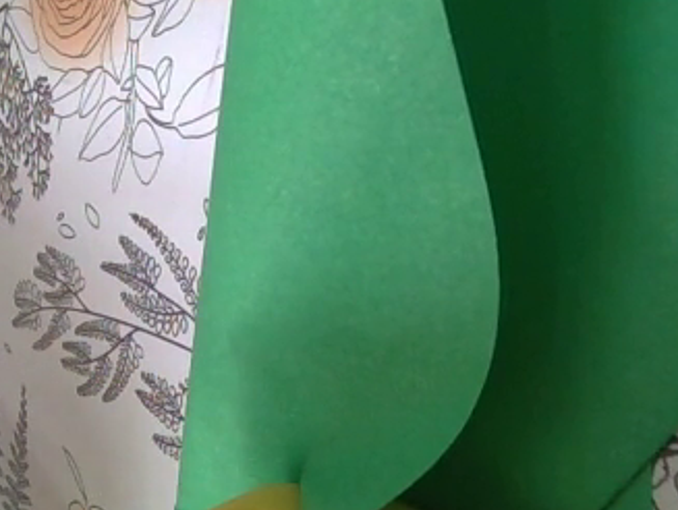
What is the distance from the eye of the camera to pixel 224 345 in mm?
96

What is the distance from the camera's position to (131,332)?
0.13 meters

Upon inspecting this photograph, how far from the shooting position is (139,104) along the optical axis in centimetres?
12.3

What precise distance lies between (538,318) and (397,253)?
0.56 inches

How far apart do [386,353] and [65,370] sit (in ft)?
0.29

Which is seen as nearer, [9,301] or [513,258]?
[513,258]

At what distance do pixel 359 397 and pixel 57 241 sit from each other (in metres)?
0.09

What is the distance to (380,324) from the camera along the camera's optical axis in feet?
0.26

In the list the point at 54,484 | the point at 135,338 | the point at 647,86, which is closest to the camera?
the point at 647,86

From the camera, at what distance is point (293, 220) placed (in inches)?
3.33

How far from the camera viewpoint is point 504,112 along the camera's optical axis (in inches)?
2.92

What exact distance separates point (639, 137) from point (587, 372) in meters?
0.02

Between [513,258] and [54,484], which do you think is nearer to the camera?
[513,258]

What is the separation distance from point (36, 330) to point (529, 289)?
4.44 inches

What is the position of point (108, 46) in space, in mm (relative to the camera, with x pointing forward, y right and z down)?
(128, -38, -34)

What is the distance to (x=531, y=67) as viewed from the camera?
0.237ft

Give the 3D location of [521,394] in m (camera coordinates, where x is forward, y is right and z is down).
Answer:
(0.077, 0.017, 0.013)

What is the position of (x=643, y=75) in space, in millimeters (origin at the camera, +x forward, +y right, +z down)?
(66, 25, -15)

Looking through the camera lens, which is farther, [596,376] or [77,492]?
[77,492]

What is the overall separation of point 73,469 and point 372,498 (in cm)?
9.2

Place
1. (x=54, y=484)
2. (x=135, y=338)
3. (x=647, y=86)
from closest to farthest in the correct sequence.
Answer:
(x=647, y=86), (x=135, y=338), (x=54, y=484)

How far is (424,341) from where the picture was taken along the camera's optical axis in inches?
3.05

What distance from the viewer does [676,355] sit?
0.222 feet
